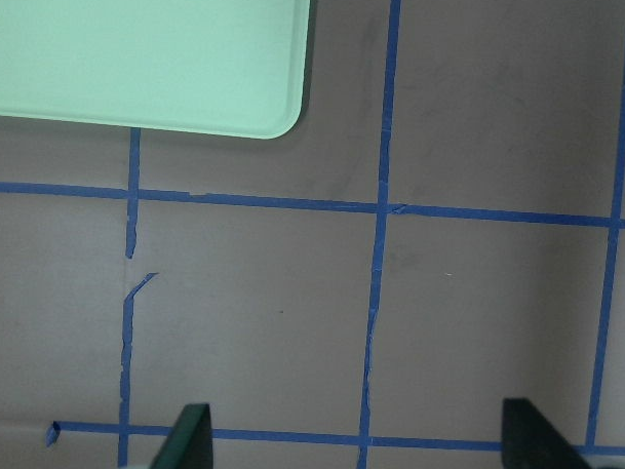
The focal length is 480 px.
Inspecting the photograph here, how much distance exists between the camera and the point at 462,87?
0.466 m

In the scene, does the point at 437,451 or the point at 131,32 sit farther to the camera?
the point at 437,451

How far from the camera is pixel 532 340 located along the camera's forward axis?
48.2 cm

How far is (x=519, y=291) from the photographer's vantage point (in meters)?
0.479

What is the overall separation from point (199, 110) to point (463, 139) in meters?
0.259

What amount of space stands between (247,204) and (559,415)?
0.386m

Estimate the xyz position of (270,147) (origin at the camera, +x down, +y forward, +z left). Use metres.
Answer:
(-0.085, 0.467, 0.041)

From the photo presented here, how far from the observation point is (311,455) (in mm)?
485

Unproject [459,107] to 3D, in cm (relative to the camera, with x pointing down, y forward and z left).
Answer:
(-12.5, 46.7, -14.4)

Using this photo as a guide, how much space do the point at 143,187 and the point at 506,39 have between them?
0.383 metres

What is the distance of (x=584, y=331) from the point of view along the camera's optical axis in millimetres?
482

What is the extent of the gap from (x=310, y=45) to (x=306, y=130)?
81 mm

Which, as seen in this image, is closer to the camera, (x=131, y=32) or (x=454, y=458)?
(x=131, y=32)

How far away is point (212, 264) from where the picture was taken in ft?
1.550

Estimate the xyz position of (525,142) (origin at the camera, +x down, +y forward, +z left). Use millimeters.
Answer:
(-92, 471, -211)

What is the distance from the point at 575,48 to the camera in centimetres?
46.6

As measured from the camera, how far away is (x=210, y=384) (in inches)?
18.87

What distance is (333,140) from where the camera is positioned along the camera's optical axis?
46.7 cm

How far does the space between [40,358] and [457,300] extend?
0.421m

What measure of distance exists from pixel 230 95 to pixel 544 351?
406mm
